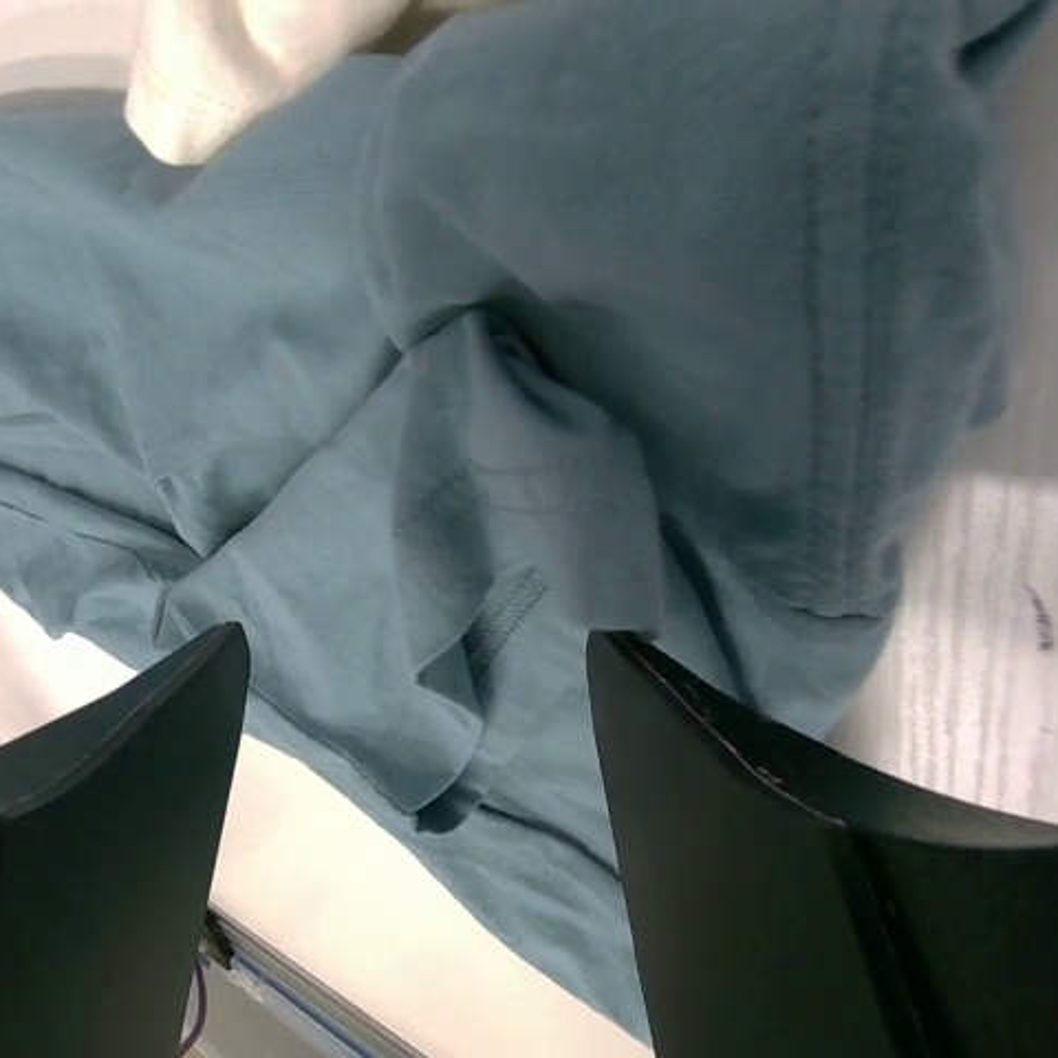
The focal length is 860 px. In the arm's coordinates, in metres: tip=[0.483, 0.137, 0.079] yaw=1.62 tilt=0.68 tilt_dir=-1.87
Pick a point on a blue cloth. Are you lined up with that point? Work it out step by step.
Blue cloth: pixel (587, 318)
Spot straight below the gripper: (499, 561)
Error right in the image ~ 0.014 m
Error up in the image ~ 0.054 m
Image right, in the arm's axes = (cos(yaw), sin(yaw)) = (cos(1.62), sin(1.62)) = (-0.049, 0.999)
Image up, in the arm's axes = (-sin(yaw), cos(yaw)) = (-0.999, -0.049)
Move = error right * image right + error up * image up = 0.014 * (-0.049, 0.999) + 0.054 * (-0.999, -0.049) = (-0.055, 0.011) m
New position = tip + move = (0.483, 0.137) + (-0.055, 0.011) = (0.428, 0.148) m
Distance to move = sqrt((-0.055)**2 + 0.011**2) = 0.056 m
Lined up (within 0.02 m)? 0.056 >= 0.02, so no
